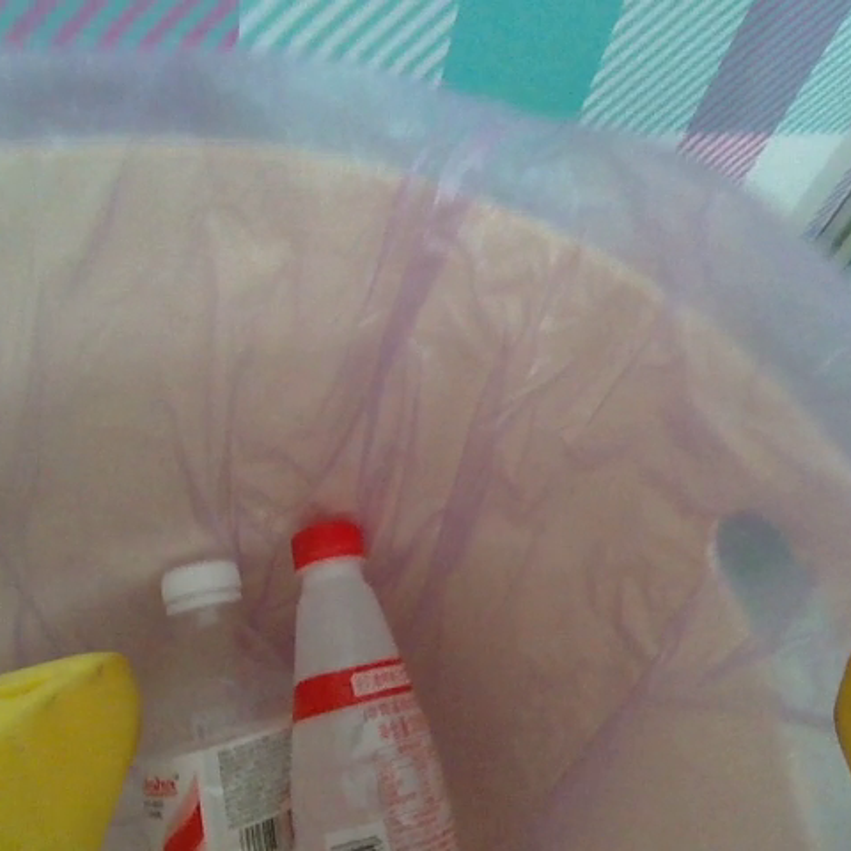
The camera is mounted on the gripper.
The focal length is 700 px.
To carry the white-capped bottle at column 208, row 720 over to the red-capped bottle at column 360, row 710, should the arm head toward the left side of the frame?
no

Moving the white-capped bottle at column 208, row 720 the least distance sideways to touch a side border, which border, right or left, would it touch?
left

